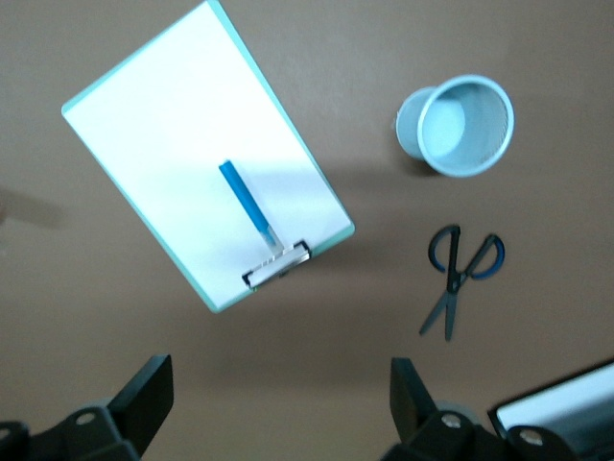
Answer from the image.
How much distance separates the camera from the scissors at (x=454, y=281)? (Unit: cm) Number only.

48.8

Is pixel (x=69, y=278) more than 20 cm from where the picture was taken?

yes

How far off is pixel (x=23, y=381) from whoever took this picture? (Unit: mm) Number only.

535

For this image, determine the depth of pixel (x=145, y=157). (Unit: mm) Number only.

444

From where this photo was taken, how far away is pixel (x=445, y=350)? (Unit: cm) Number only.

51.9

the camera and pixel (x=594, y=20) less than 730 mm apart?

yes

